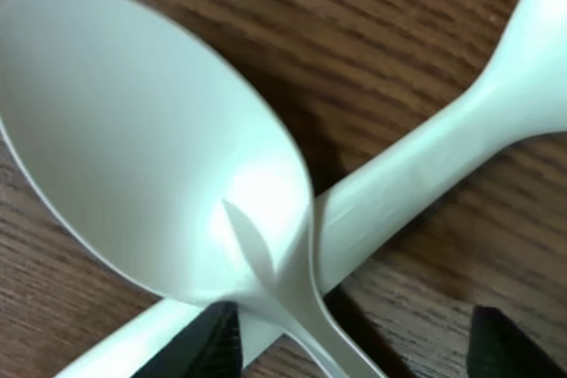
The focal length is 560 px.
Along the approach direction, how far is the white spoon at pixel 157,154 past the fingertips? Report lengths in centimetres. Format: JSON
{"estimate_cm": 1.1}
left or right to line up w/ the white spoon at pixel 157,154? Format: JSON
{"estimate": "left"}
